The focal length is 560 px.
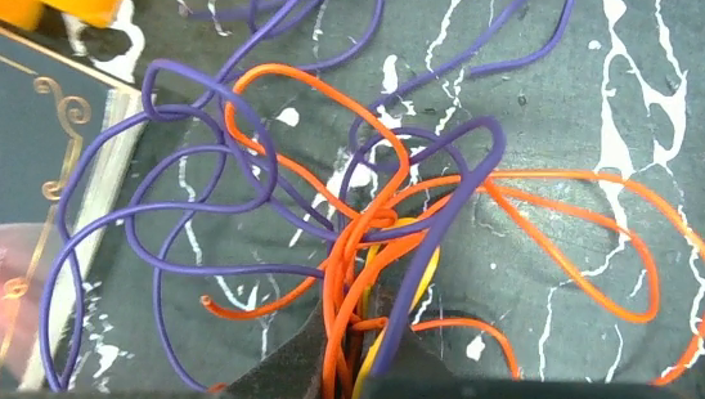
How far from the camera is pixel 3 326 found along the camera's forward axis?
0.575 ft

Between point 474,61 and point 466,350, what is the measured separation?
0.087m

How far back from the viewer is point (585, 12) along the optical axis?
0.525 ft

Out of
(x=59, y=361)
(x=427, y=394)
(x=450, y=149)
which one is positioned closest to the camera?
(x=427, y=394)

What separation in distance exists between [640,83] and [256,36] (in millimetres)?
113

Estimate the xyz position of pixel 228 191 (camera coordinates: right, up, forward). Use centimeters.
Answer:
(-3.8, 0.2, 17.6)

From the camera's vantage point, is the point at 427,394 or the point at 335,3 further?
the point at 335,3

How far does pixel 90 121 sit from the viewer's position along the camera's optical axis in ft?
0.532

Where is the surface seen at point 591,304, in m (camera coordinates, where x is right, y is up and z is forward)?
(0.072, -0.032, 0.162)

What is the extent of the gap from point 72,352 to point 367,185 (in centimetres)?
10.9

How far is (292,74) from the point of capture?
16.6 centimetres

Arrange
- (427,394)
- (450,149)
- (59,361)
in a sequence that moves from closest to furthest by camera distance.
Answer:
(427,394)
(450,149)
(59,361)

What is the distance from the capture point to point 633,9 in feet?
0.519

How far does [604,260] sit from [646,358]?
0.033 meters

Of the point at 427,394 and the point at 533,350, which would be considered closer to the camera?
the point at 427,394

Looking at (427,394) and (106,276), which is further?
(106,276)

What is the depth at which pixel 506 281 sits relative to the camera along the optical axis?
0.541ft

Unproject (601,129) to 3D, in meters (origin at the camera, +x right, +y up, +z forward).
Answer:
(0.073, 0.020, 0.160)

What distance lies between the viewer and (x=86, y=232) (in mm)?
163

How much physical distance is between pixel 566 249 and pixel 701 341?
0.049m

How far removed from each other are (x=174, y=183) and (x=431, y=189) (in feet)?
0.262

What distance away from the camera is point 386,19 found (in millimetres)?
168

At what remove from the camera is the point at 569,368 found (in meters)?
0.163
